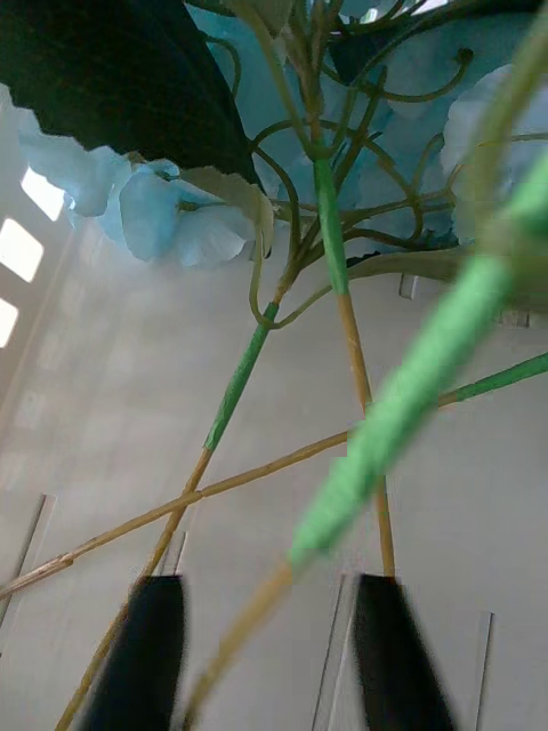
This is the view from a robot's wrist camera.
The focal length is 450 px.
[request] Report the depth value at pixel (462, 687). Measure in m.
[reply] ~0.146 meters
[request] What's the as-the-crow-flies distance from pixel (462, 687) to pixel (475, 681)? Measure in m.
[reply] ~0.005 meters
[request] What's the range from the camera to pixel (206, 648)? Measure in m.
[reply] ~0.148 meters
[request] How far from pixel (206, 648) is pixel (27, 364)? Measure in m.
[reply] ~0.121 meters
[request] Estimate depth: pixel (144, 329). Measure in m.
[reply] ~0.175 meters
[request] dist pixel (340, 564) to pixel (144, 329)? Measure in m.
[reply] ~0.113 meters
